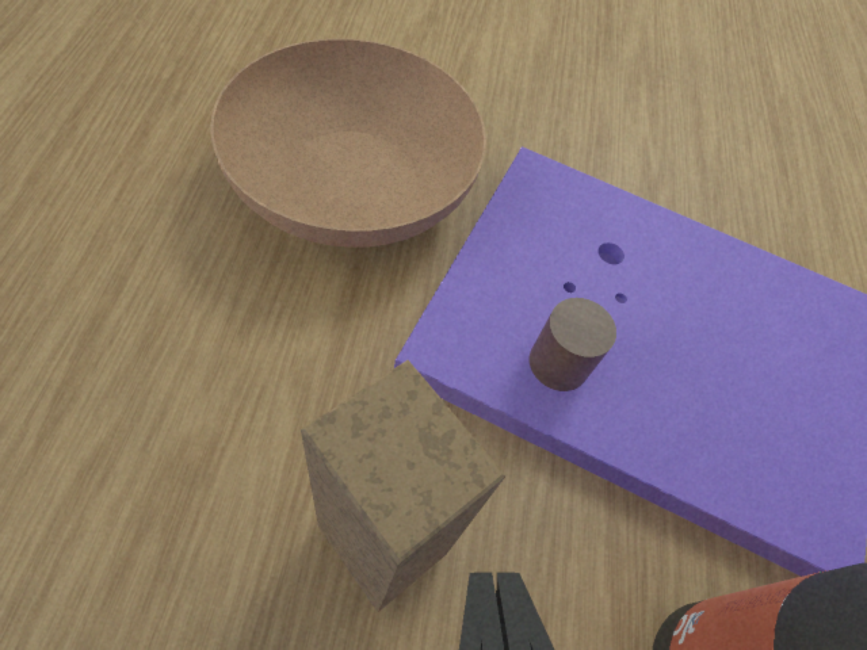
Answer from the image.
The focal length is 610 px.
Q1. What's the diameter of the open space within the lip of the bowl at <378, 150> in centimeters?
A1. 12.6cm

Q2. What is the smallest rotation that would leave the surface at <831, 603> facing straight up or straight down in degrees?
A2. 61 degrees

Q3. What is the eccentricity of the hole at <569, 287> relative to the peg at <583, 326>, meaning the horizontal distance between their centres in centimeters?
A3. 4.2cm

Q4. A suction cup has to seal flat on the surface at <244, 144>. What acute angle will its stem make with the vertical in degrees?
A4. 45 degrees

